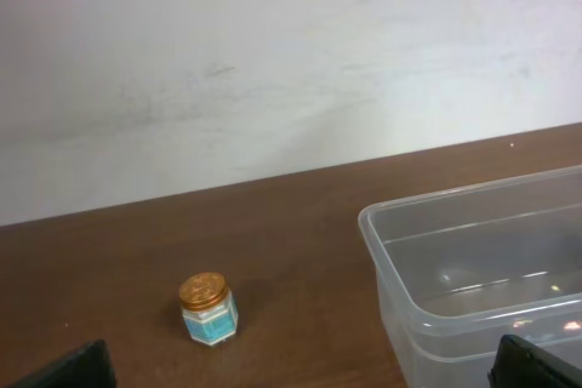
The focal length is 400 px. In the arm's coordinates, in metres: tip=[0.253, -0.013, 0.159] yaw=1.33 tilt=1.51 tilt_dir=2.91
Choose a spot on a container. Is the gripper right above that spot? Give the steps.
Container: pixel (497, 252)
Going straight down, the gripper lands: below the picture
Gap right in the picture ≈ 0.145 m
Gap up in the picture ≈ 0.211 m
Picture right, in the arm's axes = (cos(yaw), sin(yaw)) = (cos(1.33), sin(1.33)) = (0.238, 0.971)
Picture up, in the arm's axes = (-sin(yaw), cos(yaw)) = (-0.971, 0.238)
Move = gap right × picture right + gap up × picture up = 0.145 × (0.238, 0.971) + 0.211 × (-0.971, 0.238) = (-0.170, 0.191) m
Target = tip + move = (0.253, -0.013) + (-0.170, 0.191) = (0.083, 0.178) m
Distance to move = √((-0.170)² + 0.191²) = 0.256 m
Lined up (within 0.02 m)? 0.256 ≥ 0.02, so no
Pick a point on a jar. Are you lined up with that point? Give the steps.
Jar: pixel (210, 313)
Going straight down, the gripper lands: below the picture
Gap right in the picture ≈ -0.096 m
Gap up in the picture ≈ 0.170 m
Picture right, in the arm's axes = (cos(yaw), sin(yaw)) = (cos(1.33), sin(1.33)) = (0.238, 0.971)
Picture up, in the arm's axes = (-sin(yaw), cos(yaw)) = (-0.971, 0.238)
Move = gap right × picture right + gap up × picture up = -0.096 × (0.238, 0.971) + 0.170 × (-0.971, 0.238) = (-0.188, -0.053) m
Target = tip + move = (0.253, -0.013) + (-0.188, -0.053) = (0.065, -0.066) m
Distance to move = √((-0.188)² + (-0.053)²) = 0.195 m
Lined up (within 0.02 m)? 0.195 ≥ 0.02, so no
